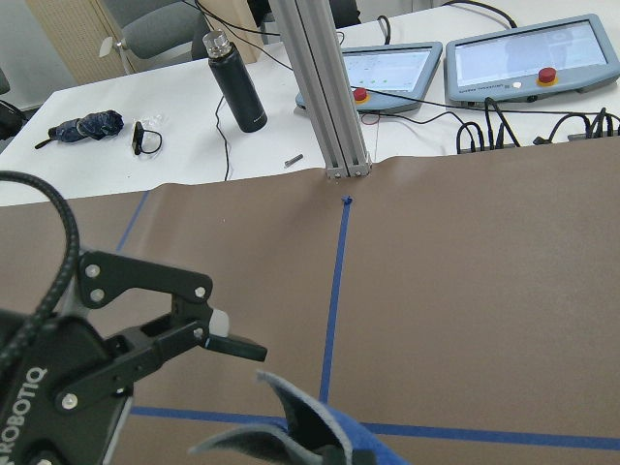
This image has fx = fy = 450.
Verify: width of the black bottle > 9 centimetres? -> No
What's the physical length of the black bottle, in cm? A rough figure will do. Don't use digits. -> Twenty-three centimetres
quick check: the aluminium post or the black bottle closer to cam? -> The aluminium post
